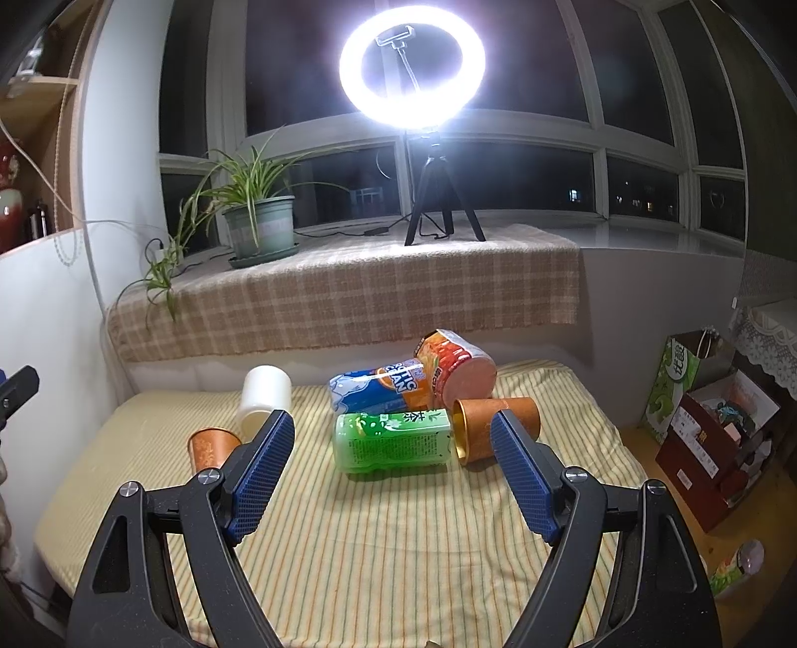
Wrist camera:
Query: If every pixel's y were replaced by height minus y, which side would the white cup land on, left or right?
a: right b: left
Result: b
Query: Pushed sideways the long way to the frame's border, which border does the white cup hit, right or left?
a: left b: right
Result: b
